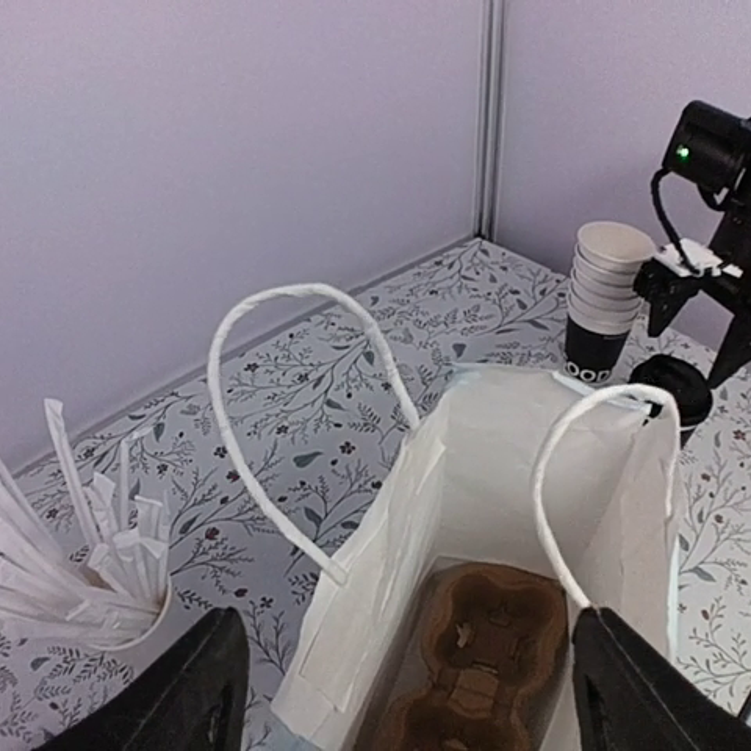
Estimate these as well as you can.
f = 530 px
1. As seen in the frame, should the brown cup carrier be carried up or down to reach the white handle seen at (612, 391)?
up
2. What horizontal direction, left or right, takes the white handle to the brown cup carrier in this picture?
left
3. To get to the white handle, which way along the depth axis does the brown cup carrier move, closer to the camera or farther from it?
closer
